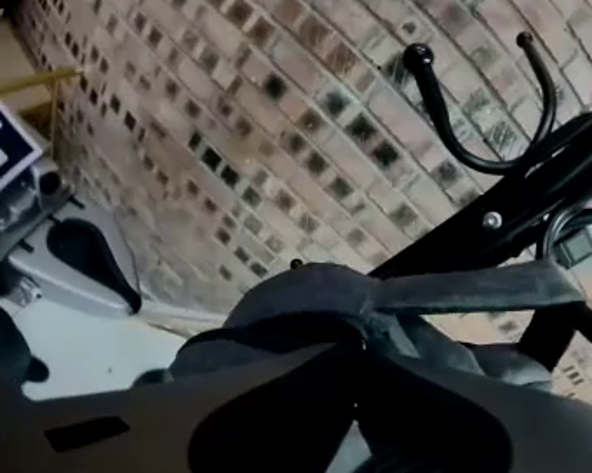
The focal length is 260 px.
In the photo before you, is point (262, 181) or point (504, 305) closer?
point (504, 305)

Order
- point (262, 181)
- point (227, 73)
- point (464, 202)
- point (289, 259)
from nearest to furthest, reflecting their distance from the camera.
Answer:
point (464, 202) < point (227, 73) < point (262, 181) < point (289, 259)

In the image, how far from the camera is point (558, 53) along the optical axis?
221mm

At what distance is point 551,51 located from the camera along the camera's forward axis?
0.742ft

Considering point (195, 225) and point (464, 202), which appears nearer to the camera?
point (464, 202)

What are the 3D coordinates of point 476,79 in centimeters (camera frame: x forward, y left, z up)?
(31.2, -28.0, 25.9)

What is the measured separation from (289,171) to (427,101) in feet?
1.385

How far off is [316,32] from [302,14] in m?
0.042

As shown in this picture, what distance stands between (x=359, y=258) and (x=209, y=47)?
1.865 ft

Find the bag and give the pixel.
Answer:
(335, 294)

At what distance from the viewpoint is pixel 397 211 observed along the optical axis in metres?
0.500

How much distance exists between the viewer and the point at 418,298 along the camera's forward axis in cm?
12.6

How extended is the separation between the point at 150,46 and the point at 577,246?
1.071 meters

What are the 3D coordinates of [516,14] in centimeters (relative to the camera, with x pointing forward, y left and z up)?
(22.6, -31.9, 34.9)

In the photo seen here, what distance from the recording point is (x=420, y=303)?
124 millimetres

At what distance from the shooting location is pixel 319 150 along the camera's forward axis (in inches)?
19.66

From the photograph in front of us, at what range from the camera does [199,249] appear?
2.721 feet

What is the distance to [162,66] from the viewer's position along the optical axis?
542 mm
